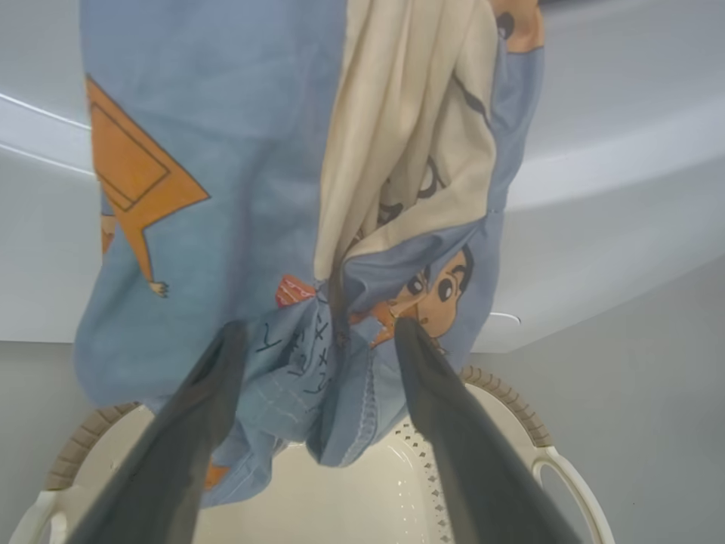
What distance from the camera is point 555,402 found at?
1.398 ft

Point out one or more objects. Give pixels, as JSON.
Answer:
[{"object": "light blue cartoon-print clothes", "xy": [211, 188]}]

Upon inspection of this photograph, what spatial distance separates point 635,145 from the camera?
15.3 centimetres

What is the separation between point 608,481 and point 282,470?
34.5 cm

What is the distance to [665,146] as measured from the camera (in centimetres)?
15.1

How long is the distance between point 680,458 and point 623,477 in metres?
0.108

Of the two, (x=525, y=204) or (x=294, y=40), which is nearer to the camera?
(x=294, y=40)

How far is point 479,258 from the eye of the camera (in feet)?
0.365

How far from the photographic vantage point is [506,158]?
0.099m

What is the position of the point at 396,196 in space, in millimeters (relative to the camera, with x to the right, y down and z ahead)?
(9, -20, 102)

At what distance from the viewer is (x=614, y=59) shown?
126mm

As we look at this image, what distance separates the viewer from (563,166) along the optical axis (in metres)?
0.158

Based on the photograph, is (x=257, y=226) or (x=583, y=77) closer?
(x=257, y=226)

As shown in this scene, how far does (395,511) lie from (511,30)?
13.47 inches

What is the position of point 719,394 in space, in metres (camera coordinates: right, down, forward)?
(0.501, 0.172, 0.537)

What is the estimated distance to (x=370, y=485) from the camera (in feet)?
1.040

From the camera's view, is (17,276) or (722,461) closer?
(17,276)

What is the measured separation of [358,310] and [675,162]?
0.145 m
